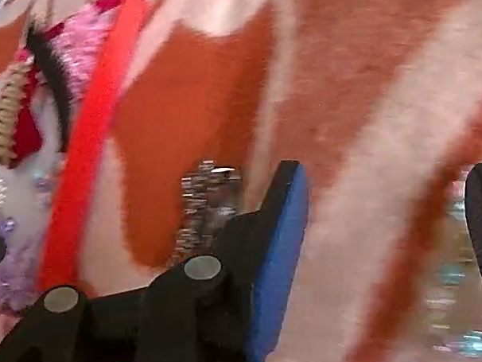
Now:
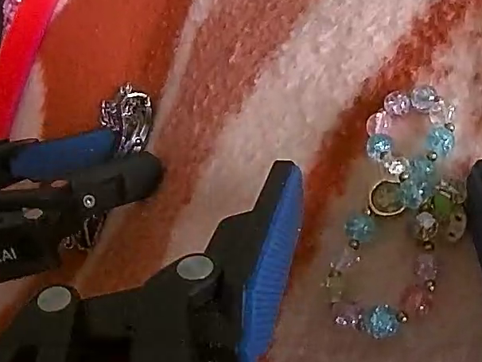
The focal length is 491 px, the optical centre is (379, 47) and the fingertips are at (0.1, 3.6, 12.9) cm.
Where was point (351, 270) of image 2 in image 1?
[445, 309]
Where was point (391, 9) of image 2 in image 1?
[460, 94]
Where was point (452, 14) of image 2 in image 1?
out of view
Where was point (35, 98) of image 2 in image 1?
[112, 171]
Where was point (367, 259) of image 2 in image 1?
[458, 299]
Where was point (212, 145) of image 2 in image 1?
[311, 216]
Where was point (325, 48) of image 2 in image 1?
[405, 129]
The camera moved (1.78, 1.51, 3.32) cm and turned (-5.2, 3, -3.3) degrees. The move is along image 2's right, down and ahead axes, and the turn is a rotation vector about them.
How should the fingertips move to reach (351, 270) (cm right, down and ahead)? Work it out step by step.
Same point in image 1: (445, 309)
Lens distortion: too large to triangulate
Estimated depth ≈ 11.2 cm
Right of the camera ≈ -0.7 cm
Down from the camera ≈ 5.5 cm
Offset = (right, down, depth) - fingertips = (-0.7, 5.5, 11.2) - (0.1, 3.6, 12.9) = (-0.8, 1.9, -1.7) cm
Is that point where the fingertips would close? maybe
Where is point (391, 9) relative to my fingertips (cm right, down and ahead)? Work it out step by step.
Same point in image 1: (460, 94)
Lens distortion: small
With the camera's turn undone = (460, 94) rotated by (5.2, -3, 3.3) degrees = (432, 53)
Disparity in y = 53 - 9 = 44 px
Pixels from centre = 53 - 47 = 6 px
Depth = (focal length * move down - pixels from centre * move ahead) / disparity = (491 * 1.51 - 6 * 3.32) / 44 = (741.41 - 19.92) / 44 = 721.49 / 44 = 16.4 cm
Right of the camera = (x - centre x) * depth / focal length = (391 - 379) * 16.4 / 491 = 0.4 cm
Down from the camera = (y - centre y) * depth / focal length = (9 - 47) * 16.4 / 491 = -1.3 cm
Offset = (right, down, depth) - fingertips = (0.4, -1.3, 16.4) - (0.1, 3.6, 12.9) = (0.3, -4.9, 3.5) cm
Is that point where the fingertips would close? no
